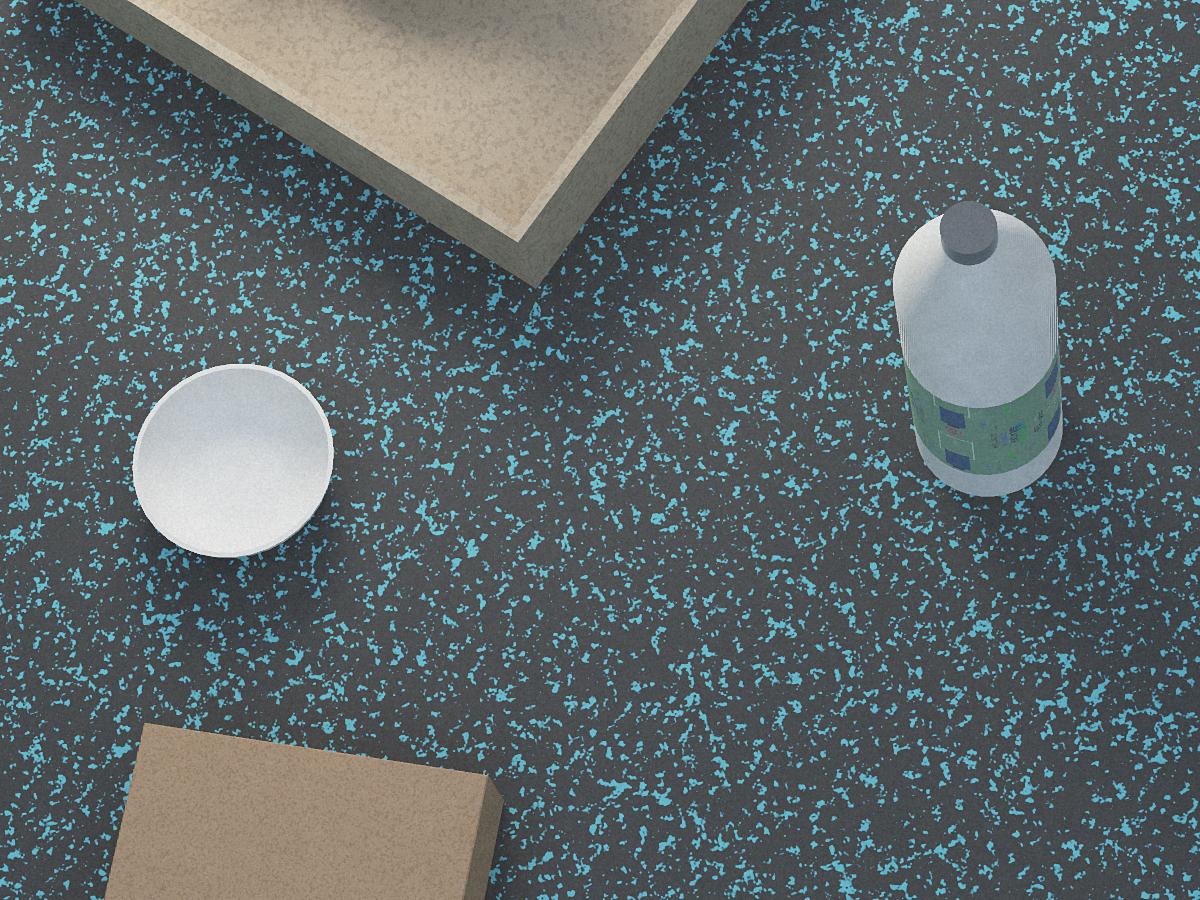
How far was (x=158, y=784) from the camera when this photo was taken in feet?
7.278

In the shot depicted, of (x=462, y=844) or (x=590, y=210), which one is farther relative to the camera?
(x=590, y=210)

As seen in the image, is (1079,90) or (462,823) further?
(1079,90)

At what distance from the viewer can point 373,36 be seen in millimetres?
2425

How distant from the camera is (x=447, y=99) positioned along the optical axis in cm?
240.3

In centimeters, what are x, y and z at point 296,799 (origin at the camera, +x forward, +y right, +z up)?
(220.5, -17.5, -20.1)

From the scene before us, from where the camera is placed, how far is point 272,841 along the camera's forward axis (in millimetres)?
2198

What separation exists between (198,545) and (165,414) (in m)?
0.087

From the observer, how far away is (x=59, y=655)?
7.603 ft

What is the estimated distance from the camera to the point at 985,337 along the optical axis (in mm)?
2046

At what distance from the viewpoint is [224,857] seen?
219.9 centimetres

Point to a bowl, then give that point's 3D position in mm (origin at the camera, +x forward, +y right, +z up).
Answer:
(233, 460), at (2340, -224, -6)

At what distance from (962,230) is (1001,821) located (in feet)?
1.289

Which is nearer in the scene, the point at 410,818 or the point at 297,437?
the point at 410,818

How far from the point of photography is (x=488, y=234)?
7.592 ft

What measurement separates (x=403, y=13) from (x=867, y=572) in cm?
47.7

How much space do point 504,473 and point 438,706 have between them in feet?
0.491

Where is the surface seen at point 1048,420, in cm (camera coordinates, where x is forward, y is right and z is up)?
(220.4, 25.8, 1.7)
